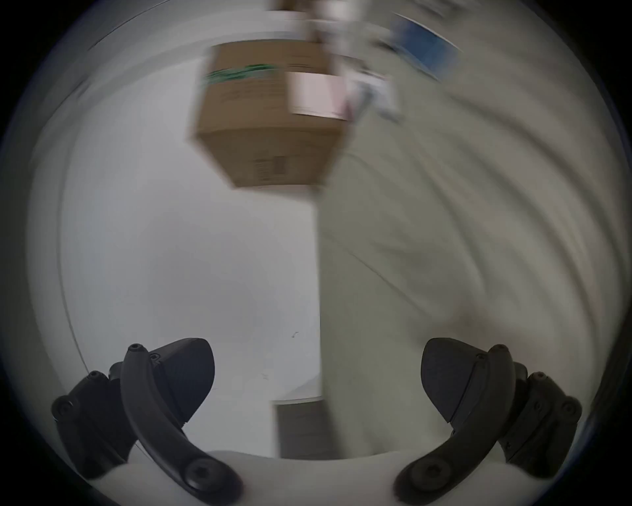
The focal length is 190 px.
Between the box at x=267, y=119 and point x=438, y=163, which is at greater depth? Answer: the box at x=267, y=119
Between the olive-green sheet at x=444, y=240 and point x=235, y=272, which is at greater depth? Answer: point x=235, y=272
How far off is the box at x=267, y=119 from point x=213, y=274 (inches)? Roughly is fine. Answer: 35 in
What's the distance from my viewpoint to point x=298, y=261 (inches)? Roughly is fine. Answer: 44 in
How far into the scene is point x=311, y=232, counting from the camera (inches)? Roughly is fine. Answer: 44 in
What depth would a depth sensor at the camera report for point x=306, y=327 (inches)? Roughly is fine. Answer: 45 in
